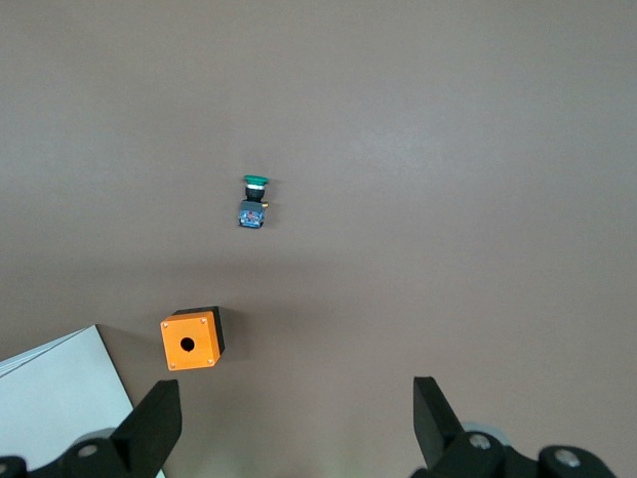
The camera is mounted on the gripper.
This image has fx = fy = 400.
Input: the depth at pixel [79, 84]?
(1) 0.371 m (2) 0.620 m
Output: (2)
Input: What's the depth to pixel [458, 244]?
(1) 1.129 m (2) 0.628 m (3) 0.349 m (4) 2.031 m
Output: (2)
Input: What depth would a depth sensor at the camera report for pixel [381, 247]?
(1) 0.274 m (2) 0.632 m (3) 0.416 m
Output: (2)
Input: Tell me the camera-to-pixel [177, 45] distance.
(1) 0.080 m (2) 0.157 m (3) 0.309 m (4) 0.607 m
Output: (4)
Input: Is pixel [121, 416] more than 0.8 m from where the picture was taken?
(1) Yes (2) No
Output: (2)
